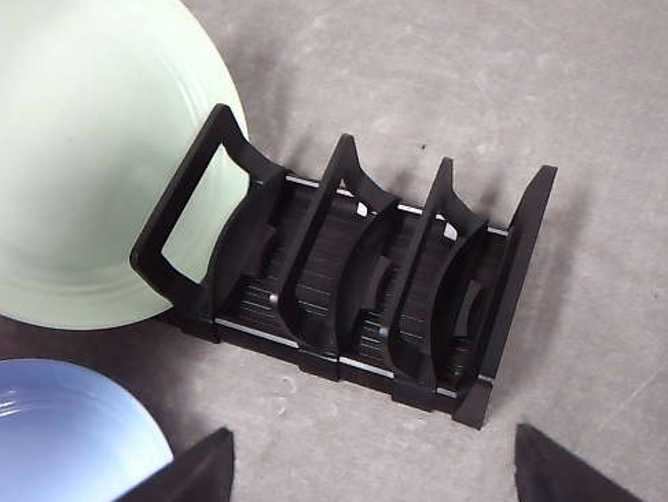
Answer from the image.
In the wrist camera image, the vertical offset of the blue plate located at x=18, y=465 from the gripper's pointing line is 5.3 in down.
Centering the tool tip on the green plate located at x=47, y=149 calls for a sideways translation of 6.8 in left.
To line up on the green plate located at x=47, y=149, the camera view shows the gripper should go up.
The blue plate located at x=18, y=465 is positioned to the gripper's left.
